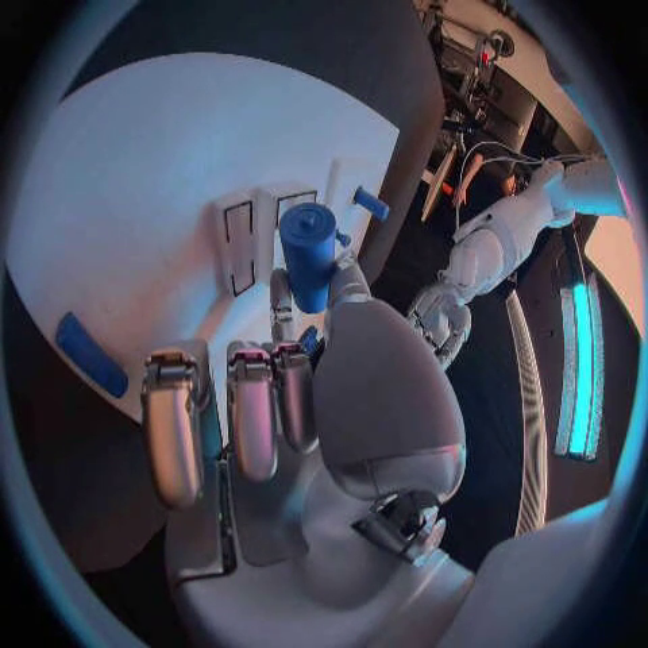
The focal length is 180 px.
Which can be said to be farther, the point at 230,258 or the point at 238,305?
the point at 238,305

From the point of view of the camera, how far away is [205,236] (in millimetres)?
92

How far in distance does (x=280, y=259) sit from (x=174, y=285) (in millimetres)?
78

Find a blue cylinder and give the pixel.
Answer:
[309,251]

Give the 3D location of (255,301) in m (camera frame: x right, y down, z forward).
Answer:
(-0.061, -0.016, 0.165)

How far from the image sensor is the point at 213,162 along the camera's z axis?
0.238 ft

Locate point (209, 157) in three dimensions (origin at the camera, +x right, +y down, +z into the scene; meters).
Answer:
(-0.057, -0.069, 0.069)

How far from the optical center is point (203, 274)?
0.341 feet

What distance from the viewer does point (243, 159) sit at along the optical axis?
0.085 metres

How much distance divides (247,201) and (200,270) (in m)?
0.047

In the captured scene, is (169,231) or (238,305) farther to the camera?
(238,305)

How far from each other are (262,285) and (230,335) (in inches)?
1.89

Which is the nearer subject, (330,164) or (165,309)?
(165,309)

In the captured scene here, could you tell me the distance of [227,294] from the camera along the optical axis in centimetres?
13.1

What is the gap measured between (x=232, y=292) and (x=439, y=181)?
1.677 meters

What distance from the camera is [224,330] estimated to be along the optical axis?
5.79 inches

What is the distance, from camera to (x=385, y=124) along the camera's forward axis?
17.0 centimetres

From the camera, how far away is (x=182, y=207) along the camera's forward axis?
7.2 centimetres
